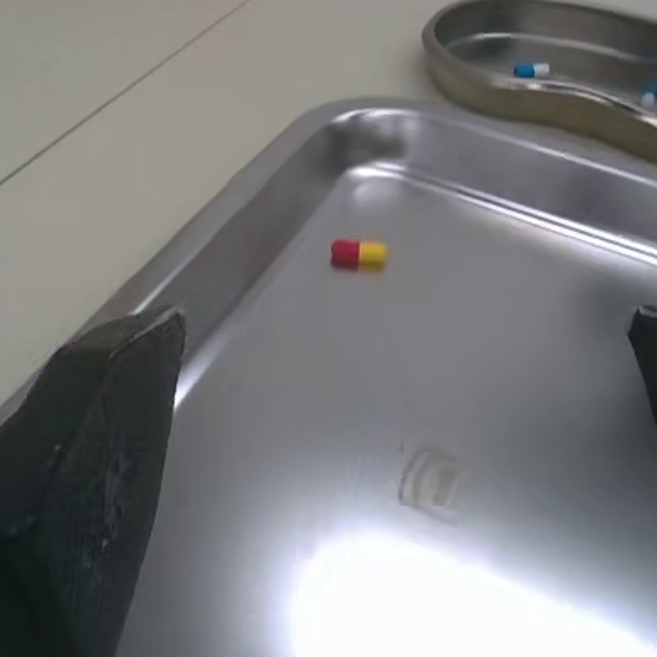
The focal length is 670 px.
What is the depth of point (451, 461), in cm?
19.4
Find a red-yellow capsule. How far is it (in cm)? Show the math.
Location: (355, 256)
Endpoints: (331, 255), (387, 255)
Size in pixels = 387 - 331 = 56 px
Real size ≈ 2.1 cm
Depth = focal length · real size / size in pixels = 670 · 2.1 / 56 = 25.1 cm
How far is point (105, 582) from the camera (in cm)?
6.8
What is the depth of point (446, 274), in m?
0.249
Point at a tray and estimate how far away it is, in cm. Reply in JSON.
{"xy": [605, 54], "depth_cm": 37.8}
